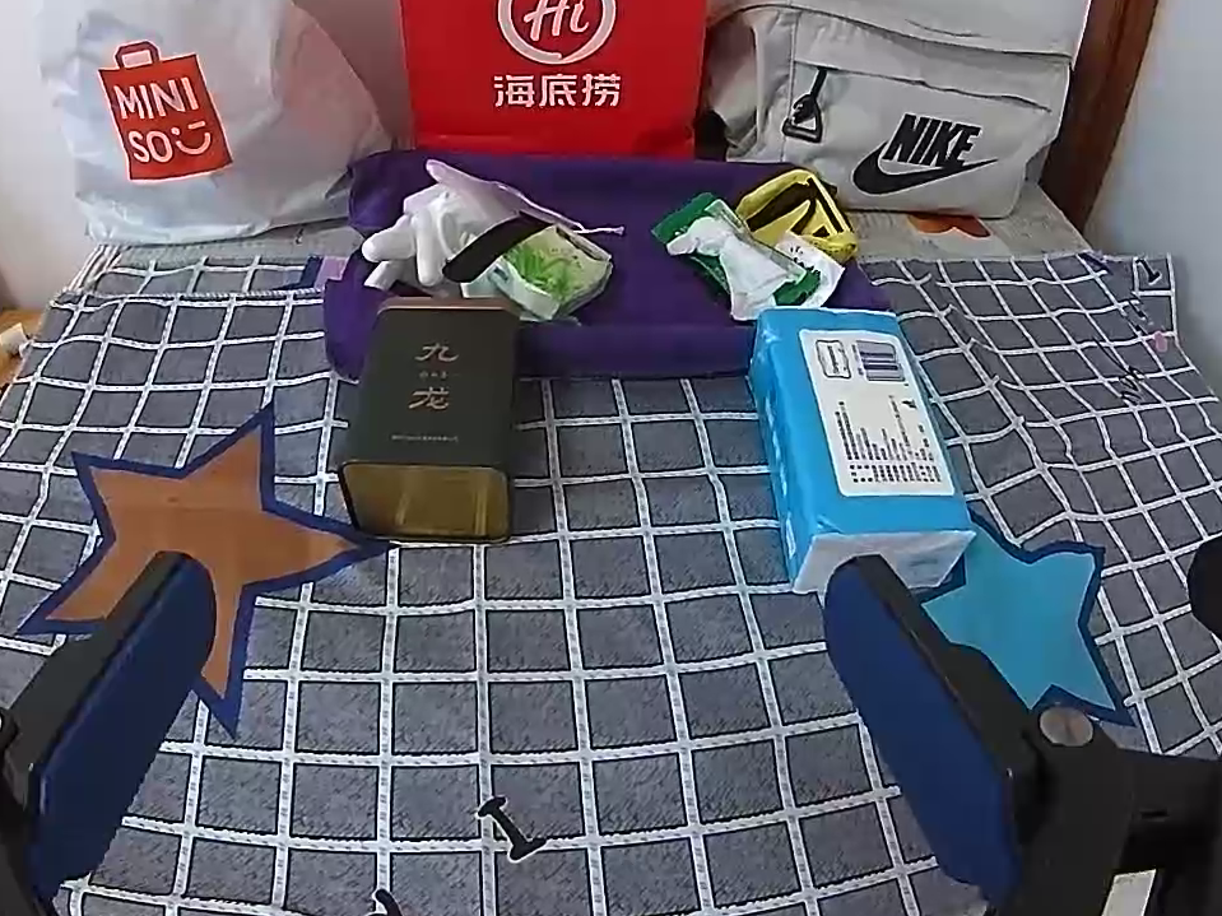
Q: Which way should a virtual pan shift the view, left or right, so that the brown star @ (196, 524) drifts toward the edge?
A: right
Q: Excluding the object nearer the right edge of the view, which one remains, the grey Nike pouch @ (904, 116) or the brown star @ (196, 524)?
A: the brown star
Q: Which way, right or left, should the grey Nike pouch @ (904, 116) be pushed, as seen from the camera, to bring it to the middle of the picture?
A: left
